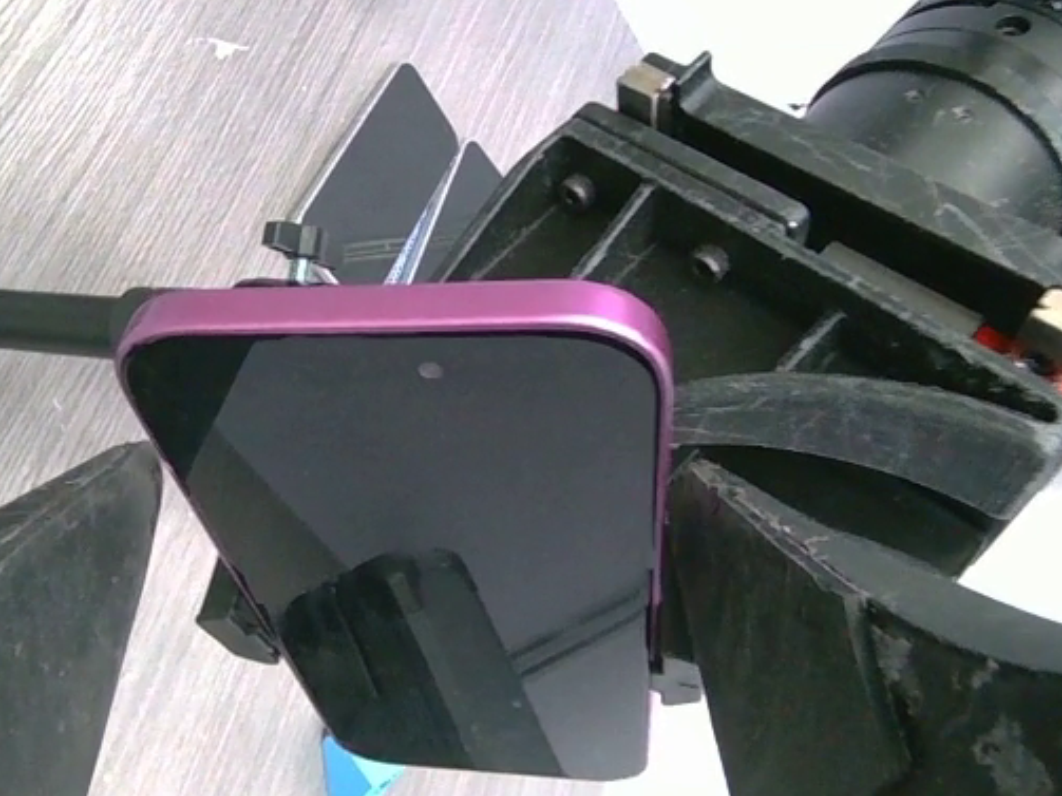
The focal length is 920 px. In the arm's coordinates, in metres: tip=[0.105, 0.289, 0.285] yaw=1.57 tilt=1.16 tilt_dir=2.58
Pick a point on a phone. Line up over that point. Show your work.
Phone: pixel (454, 463)
Going straight down, the gripper lands at: (406, 471)
Gap right in the picture: about -0.017 m (measured in the arm's xy plane; from this camera angle, the point appears right of the landing spot)
Gap up in the picture: about 0.004 m
Picture right, in the arm's axes = (cos(yaw), sin(yaw)) = (cos(1.57), sin(1.57)) = (0.001, 1.000)
Picture up, in the arm's axes = (-sin(yaw), cos(yaw)) = (-1.000, 0.001)
Move = gap right * picture right + gap up * picture up = -0.017 * (0.001, 1.000) + 0.004 * (-1.000, 0.001) = (-0.004, -0.017) m
Target = tip + move = (0.105, 0.289) + (-0.004, -0.017) = (0.101, 0.272) m
Distance to move = sqrt((-0.004)^2 + (-0.017)^2) = 0.017 m
Lined up already (within 0.02 m)? 0.017 < 0.02, so yes
